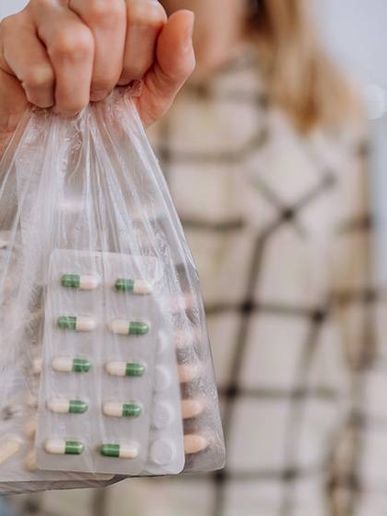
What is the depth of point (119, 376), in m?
0.343
